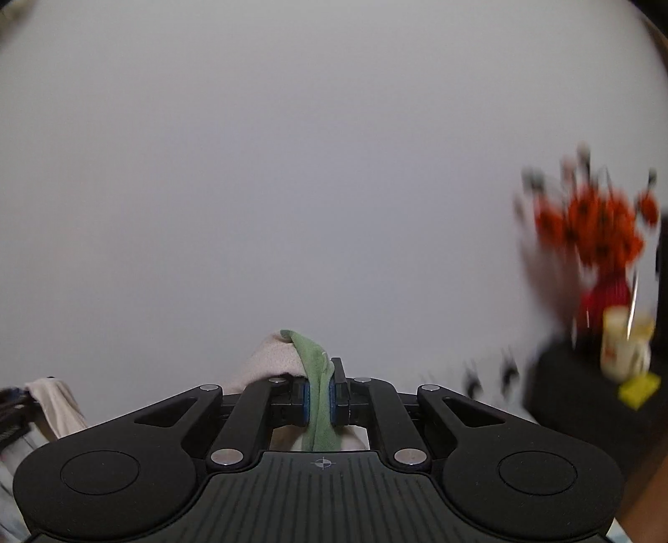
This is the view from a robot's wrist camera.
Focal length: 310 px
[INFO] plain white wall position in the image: (x=292, y=167)
